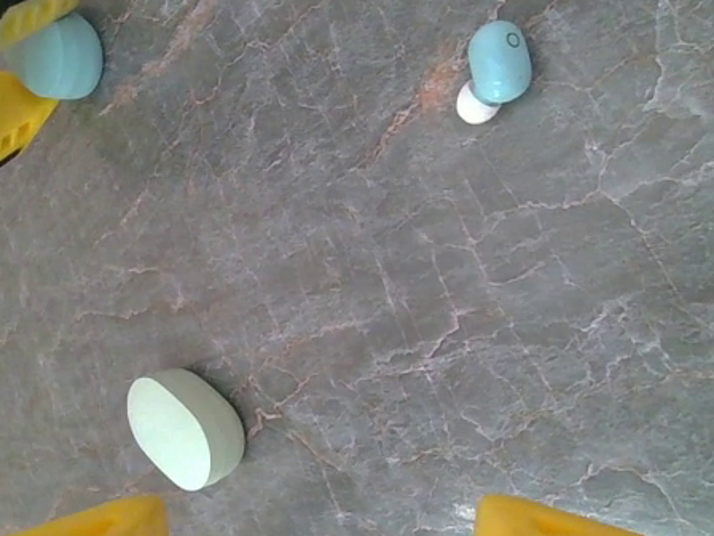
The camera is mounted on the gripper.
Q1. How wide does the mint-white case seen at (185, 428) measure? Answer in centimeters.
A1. About 5.8 cm, judging by the image.

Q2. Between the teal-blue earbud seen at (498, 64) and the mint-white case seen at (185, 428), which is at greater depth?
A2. The mint-white case is the farther one.

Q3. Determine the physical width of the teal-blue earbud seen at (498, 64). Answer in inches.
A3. Just about 0.7 in.

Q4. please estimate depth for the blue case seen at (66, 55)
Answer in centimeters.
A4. It's roughly 28.4 cm from the lens.

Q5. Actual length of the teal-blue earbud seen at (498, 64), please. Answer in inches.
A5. It measures roughly 1.0 in.

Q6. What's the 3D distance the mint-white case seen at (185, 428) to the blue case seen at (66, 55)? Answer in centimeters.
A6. Estimated: 17.8 cm.

